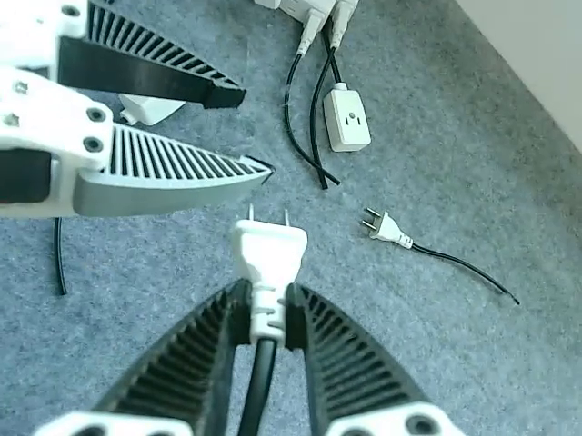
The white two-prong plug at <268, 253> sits 0.133 m from the camera.
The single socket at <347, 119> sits 0.325 m from the camera.
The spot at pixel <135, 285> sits 0.267 m from the camera.
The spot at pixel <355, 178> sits 0.338 m from the camera.
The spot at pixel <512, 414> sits 0.355 m from the camera.
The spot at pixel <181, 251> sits 0.280 m from the camera.
